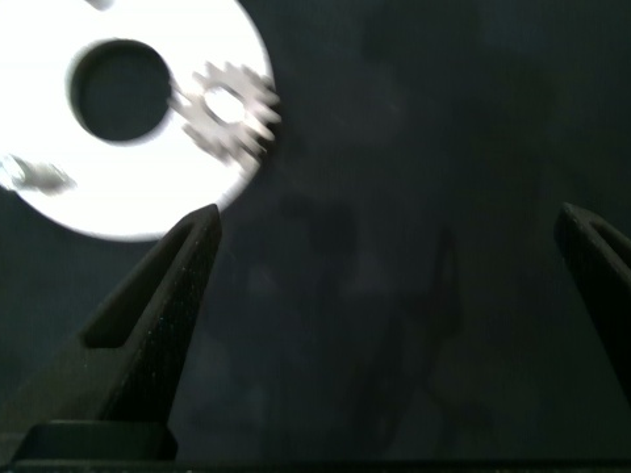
How far from the camera would you say the disc at (13, 107) is? Around 0.210 m.
Need depth of the spot at pixel (69, 149) from the camera. Around 0.211 m.
Compute the depth of the spot at pixel (253, 26) in camera coordinates. Around 0.213 m.
What's the camera depth reading for the spot at pixel (274, 135)? Around 0.217 m.
Is the spot at pixel (225, 88) set back farther from the camera than the spot at pixel (330, 355)? True or false? False.
Looking at this photo, what's the depth of the spot at pixel (238, 199)? Around 0.219 m.
How far is the spot at pixel (597, 111) from where the picture was taken? Around 0.217 m.
Compute the norm of the vector from the disc at (13, 107) to the spot at pixel (225, 88). Around 0.105 m.
